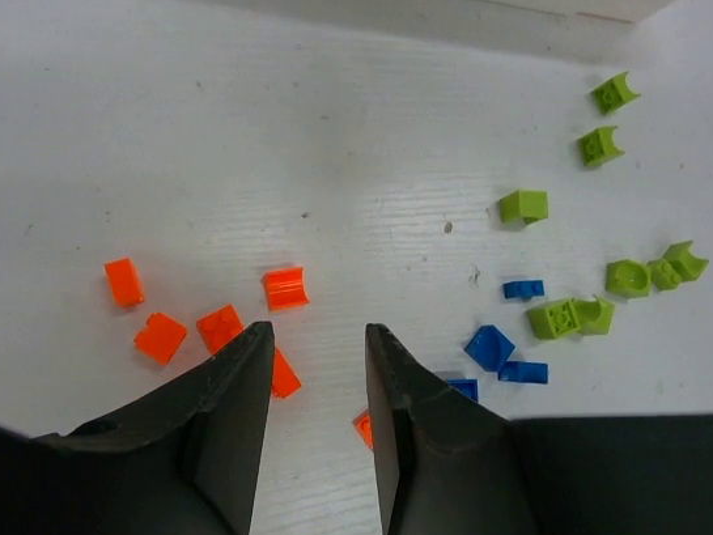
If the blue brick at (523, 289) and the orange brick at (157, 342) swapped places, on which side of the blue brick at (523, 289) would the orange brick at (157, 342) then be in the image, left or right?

right

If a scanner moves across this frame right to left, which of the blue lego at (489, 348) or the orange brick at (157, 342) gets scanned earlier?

the blue lego

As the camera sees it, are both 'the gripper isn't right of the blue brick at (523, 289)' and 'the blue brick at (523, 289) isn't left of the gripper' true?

yes

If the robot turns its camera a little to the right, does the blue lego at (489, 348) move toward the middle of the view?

yes

